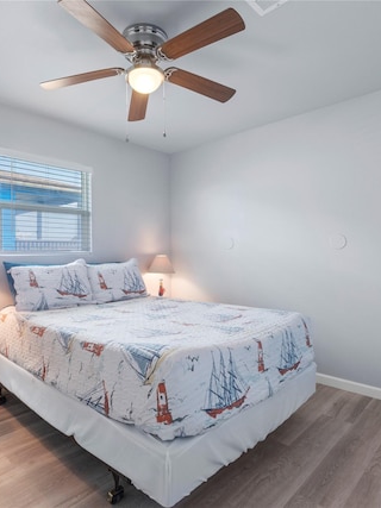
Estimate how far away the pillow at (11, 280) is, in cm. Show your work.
Opposite edges: (12, 262), (12, 297)
Actual size ≈ 30.6 cm
Size in pixels = 297 - 262 = 35 px
Focal length ≈ 330 px
Distance = focal length · actual size / size in pixels = 330 · 30.6 / 35 = 288.5 cm
